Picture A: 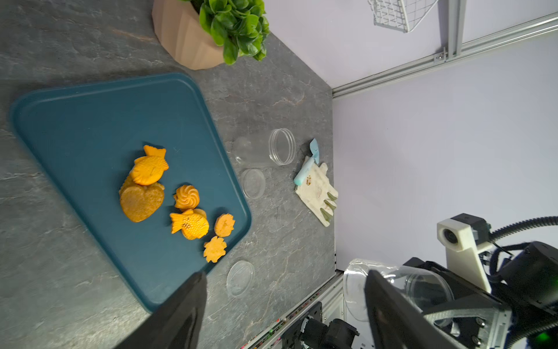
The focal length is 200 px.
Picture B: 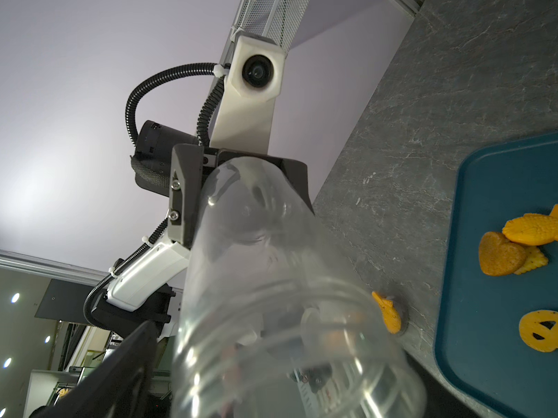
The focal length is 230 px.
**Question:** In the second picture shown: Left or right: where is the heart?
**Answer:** right

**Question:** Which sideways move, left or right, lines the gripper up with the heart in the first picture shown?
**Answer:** left

